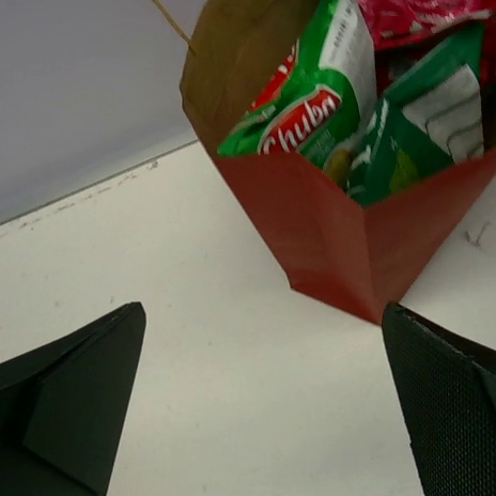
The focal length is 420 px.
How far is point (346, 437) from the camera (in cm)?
43.2
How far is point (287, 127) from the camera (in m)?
0.271
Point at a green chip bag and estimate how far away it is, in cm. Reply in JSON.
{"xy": [313, 108], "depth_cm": 27.5}
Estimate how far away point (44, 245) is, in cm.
61.4
